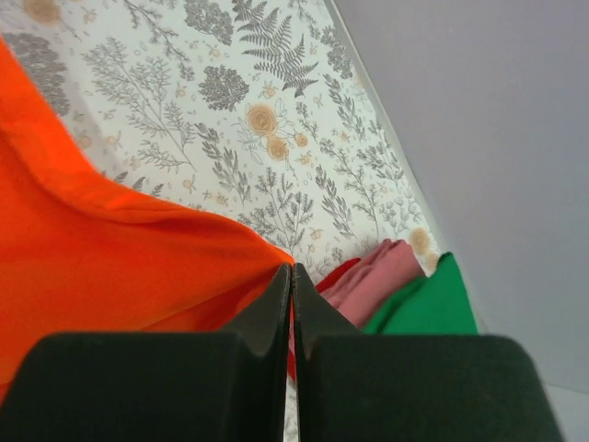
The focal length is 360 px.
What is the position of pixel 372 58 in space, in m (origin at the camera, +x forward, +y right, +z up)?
(0.549, 0.118, 0.254)

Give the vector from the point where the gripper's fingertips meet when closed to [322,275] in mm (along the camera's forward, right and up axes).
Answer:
(315, 37, -46)

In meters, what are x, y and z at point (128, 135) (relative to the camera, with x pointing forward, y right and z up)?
(0.385, -0.178, 0.096)

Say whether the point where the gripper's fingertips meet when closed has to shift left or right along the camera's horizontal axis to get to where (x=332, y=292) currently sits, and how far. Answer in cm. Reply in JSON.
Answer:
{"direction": "right", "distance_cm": 4.4}

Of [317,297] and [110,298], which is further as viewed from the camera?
[110,298]

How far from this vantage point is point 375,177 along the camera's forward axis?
0.52 metres

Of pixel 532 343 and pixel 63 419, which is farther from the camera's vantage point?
pixel 532 343

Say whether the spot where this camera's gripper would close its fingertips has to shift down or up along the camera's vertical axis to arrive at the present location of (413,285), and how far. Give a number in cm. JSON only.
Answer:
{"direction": "down", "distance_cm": 5.0}

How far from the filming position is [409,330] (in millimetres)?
368

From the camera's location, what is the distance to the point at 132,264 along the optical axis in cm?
20.9

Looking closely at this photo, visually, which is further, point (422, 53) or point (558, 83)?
point (422, 53)

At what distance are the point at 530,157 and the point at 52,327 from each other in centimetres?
49.8

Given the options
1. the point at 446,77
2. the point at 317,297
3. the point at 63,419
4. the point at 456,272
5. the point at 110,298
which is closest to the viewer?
the point at 63,419

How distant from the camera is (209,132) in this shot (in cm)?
42.4

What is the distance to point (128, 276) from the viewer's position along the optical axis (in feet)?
0.68

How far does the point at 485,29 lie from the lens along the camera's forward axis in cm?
41.0

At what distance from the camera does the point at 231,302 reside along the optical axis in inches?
8.28

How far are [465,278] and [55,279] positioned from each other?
57.1 cm

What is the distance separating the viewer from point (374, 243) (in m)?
0.51

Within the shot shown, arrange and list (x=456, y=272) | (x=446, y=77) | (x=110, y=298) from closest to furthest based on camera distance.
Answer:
(x=110, y=298) < (x=456, y=272) < (x=446, y=77)

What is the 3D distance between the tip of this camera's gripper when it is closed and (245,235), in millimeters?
58

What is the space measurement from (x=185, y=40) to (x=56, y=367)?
47.0 cm

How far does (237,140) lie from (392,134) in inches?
10.04

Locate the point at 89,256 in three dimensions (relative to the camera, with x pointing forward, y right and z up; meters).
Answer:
(0.208, -0.119, -0.018)

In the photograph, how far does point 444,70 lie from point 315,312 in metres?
0.48

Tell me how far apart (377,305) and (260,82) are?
30.9 centimetres

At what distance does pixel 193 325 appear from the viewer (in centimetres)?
20.9
